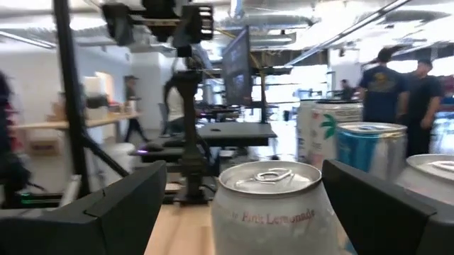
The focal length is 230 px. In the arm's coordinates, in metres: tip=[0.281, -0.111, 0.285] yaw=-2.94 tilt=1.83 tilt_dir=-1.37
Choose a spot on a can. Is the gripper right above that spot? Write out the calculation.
Can: at (273, 205)
Going straight down, the gripper lands at: (245, 199)
Gap right in the image: about 0.013 m
Gap up in the image: about -0.003 m
Image right, in the arm's axes = (cos(yaw), sin(yaw)) = (cos(-2.94), sin(-2.94)) = (-0.980, -0.200)
Image up, in the arm's axes = (-sin(yaw), cos(yaw)) = (0.200, -0.980)
Move = gap right * image right + gap up * image up = 0.013 * (-0.980, -0.200) + (-0.003) * (0.200, -0.980) = (-0.013, 0.000) m
Goal = tip + move = (0.281, -0.111) + (-0.013, 0.000) = (0.268, -0.111) m
Length of the move = sqrt((-0.013)^2 + 0.000^2) = 0.013 m
Lined up (within 0.02 m)? 0.013 < 0.02, so yes
